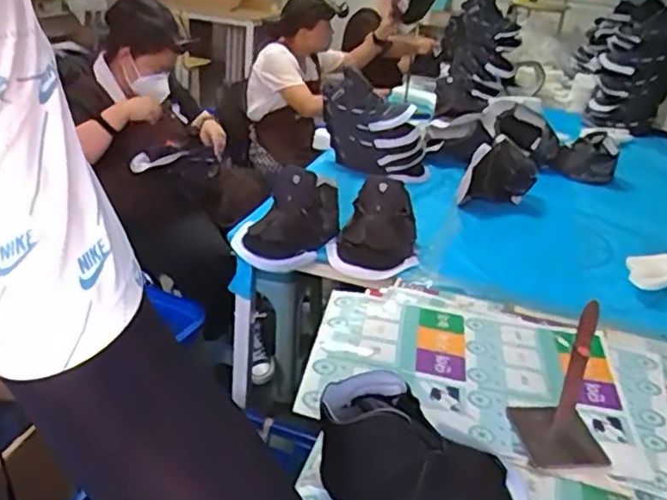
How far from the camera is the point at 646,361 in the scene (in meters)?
1.227

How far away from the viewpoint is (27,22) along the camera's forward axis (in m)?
0.301

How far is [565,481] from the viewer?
3.116 feet

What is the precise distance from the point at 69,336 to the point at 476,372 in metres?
0.934

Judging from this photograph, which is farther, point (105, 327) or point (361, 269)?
point (361, 269)

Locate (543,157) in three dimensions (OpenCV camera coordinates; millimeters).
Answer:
(693, -304, 2186)

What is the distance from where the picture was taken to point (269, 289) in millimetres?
2165

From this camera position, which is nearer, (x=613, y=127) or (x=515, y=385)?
(x=515, y=385)

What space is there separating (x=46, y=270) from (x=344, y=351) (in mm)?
896

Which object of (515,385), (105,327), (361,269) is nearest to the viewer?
(105,327)

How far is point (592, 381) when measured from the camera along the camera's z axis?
1146 mm

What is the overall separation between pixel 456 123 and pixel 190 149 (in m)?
0.848

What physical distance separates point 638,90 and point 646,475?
1.957 meters

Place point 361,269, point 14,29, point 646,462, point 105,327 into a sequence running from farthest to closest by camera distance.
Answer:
1. point 361,269
2. point 646,462
3. point 105,327
4. point 14,29

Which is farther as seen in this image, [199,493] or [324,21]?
[324,21]

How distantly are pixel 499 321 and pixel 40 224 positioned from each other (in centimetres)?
114.8

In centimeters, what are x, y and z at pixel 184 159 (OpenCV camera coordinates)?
(-47.9, -29.1, 212.7)

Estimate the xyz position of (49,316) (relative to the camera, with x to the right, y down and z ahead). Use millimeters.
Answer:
(-134, 31, 311)

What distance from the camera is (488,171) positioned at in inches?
77.62

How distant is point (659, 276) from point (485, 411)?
2.124 ft

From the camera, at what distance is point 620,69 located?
2667 mm

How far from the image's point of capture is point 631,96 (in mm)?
2563

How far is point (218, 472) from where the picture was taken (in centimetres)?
37.6
